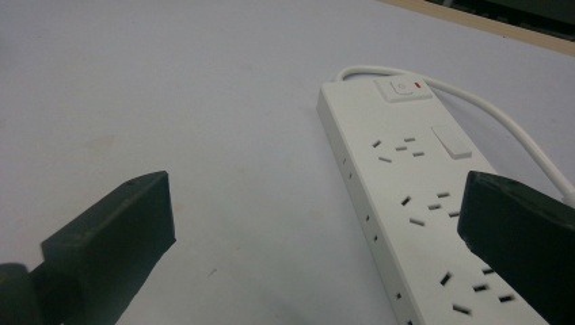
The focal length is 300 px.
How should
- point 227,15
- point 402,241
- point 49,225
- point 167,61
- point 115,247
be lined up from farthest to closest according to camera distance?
1. point 227,15
2. point 167,61
3. point 49,225
4. point 402,241
5. point 115,247

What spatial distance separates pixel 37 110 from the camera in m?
0.24

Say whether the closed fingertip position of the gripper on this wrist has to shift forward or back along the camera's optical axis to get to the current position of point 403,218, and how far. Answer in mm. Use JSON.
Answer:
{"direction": "forward", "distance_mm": 48}

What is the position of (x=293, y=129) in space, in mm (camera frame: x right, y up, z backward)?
(5, 26, -235)

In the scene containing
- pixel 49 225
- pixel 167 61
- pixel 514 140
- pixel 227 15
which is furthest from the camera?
pixel 227 15

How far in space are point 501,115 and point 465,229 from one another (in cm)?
15.8

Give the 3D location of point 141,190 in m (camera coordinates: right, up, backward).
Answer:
(-0.037, -0.007, -0.075)

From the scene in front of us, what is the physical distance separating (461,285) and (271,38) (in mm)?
285

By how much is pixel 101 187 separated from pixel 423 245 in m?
0.20

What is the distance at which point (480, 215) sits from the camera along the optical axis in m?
0.08

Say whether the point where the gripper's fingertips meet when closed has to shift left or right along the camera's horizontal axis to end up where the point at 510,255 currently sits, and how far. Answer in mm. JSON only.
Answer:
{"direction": "right", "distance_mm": 48}

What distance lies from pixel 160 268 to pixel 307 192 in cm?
9.9

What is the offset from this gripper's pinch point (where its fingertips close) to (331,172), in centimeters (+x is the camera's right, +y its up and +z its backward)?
(2.3, -0.1, -9.7)

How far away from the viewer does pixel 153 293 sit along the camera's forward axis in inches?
6.12

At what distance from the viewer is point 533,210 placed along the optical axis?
0.221ft

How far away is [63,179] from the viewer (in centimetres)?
19.9

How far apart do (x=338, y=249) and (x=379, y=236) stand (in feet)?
0.09

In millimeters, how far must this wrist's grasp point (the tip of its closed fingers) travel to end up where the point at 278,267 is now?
77

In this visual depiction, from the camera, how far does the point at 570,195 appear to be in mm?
168

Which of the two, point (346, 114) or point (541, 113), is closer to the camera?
point (346, 114)

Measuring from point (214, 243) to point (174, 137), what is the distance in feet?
0.31

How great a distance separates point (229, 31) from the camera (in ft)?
1.08

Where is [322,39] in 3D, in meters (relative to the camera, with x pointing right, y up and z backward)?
(0.038, 0.134, -0.321)

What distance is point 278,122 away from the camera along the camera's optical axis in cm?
24.0

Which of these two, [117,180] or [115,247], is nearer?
[115,247]

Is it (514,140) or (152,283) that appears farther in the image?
(514,140)

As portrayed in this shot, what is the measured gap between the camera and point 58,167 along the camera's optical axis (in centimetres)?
20.6
